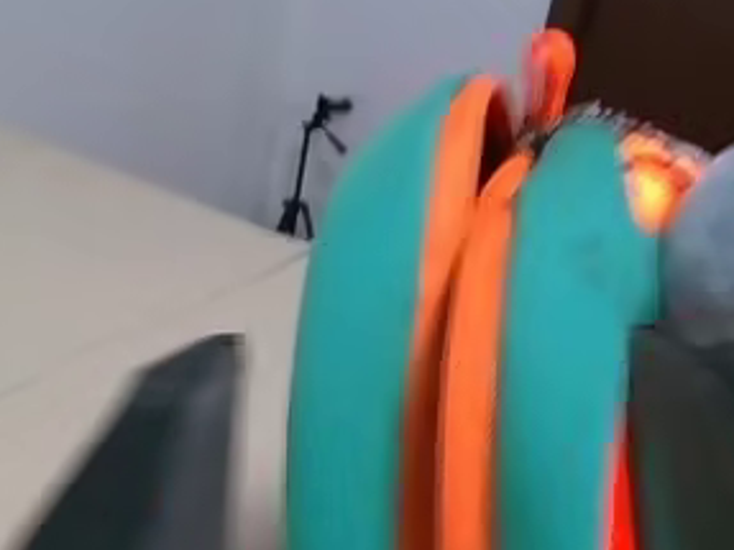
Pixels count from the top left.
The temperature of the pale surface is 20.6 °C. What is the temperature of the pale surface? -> It is 20.6 °C.
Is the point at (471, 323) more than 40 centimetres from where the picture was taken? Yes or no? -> No
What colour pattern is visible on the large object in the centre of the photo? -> It has alternating vertical bands of teal and orange.
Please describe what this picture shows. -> A large teal and orange object stands close to the camera on a pale surface, with dark gripper fingers at the edges and a small black tripod in front of a light wall in the background.
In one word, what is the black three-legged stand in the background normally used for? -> Support
